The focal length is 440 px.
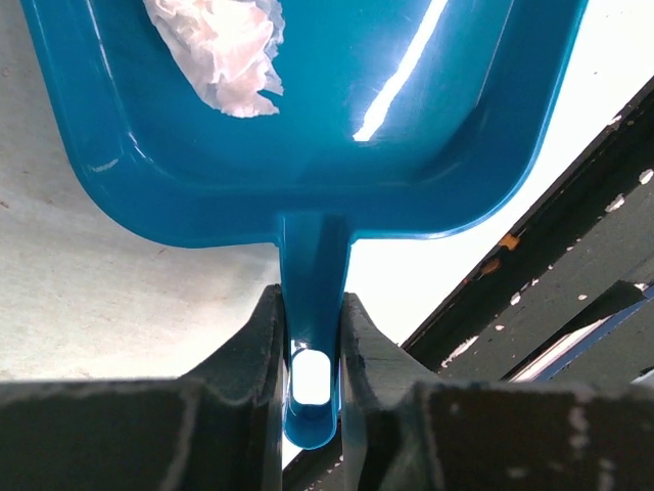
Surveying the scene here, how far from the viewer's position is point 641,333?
0.217 meters

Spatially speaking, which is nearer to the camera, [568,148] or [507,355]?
[568,148]

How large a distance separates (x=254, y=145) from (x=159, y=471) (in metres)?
0.107

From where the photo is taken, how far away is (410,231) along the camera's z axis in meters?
0.126

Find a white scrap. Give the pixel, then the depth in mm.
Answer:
(218, 46), 101 mm

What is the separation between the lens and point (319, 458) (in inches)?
10.44

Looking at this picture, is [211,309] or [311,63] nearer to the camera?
[311,63]

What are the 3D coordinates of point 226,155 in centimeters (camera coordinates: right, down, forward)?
(-3.0, -2.6, 12.8)

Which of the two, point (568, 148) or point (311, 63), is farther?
point (568, 148)

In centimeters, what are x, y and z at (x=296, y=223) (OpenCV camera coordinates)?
(-0.9, -0.6, 12.4)

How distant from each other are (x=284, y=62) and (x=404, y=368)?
8.2cm

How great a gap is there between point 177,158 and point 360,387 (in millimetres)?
88

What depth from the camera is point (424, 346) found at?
0.701 ft

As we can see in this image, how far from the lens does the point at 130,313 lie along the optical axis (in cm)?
16.2

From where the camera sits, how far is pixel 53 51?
99 mm

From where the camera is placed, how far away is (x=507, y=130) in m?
0.125

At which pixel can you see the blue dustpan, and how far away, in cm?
[348,153], 13.3 cm

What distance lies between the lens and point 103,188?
115 millimetres
